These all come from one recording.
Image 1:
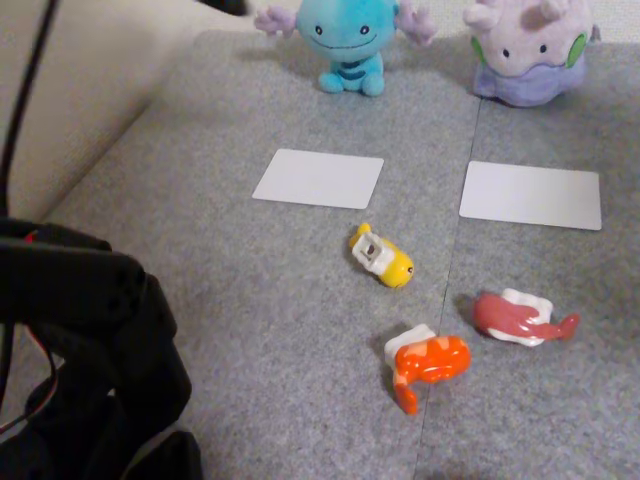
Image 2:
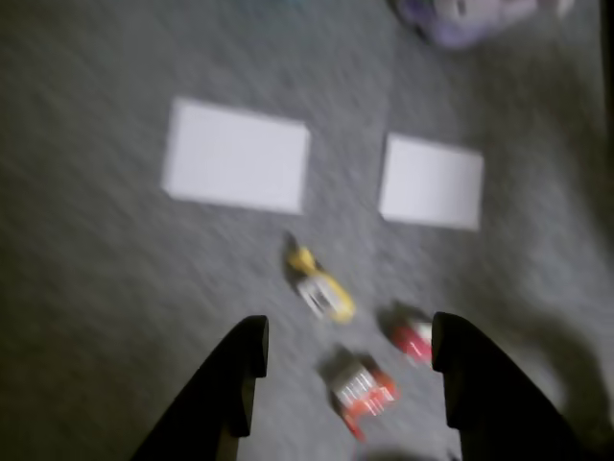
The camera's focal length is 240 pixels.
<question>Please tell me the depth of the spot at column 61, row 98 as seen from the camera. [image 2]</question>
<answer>208 mm</answer>
